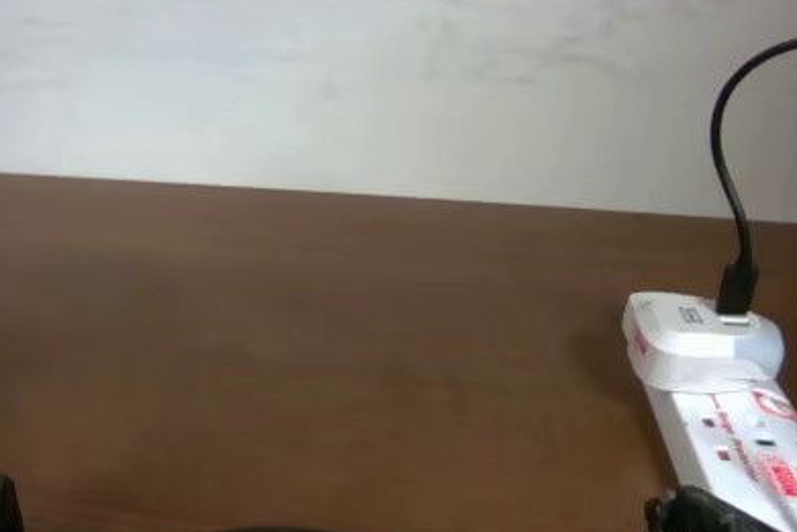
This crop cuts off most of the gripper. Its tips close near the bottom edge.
Measure the gap from the fingertips to the power strip at 744,449. Measure in m. Return JSON. Answer: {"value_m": 0.29}
